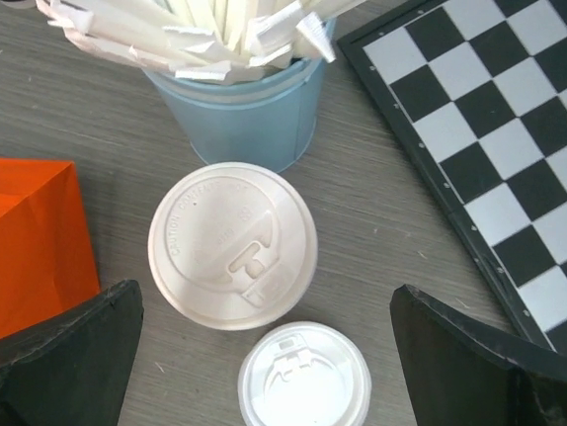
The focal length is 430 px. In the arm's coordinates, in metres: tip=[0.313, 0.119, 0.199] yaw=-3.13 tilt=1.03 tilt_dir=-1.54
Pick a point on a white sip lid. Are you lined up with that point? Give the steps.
White sip lid: pixel (231, 232)
Where the gripper would land if lowered straight down: (270, 299)
Error right in the image ≈ -0.020 m
Error up in the image ≈ 0.034 m
Image right, in the arm's axes = (cos(yaw), sin(yaw)) = (cos(-3.13), sin(-3.13)) = (-1.000, -0.012)
Image up, in the arm's axes = (-sin(yaw), cos(yaw)) = (0.012, -1.000)
Move = error right * image right + error up * image up = -0.020 * (-1.000, -0.012) + 0.034 * (0.012, -1.000) = (0.020, -0.034) m
Goal = tip + move = (0.313, 0.119) + (0.020, -0.034) = (0.333, 0.085) m
Distance to move = sqrt(0.020^2 + (-0.034)^2) = 0.039 m
Lined up (within 0.02 m)? 0.039 >= 0.02, so no
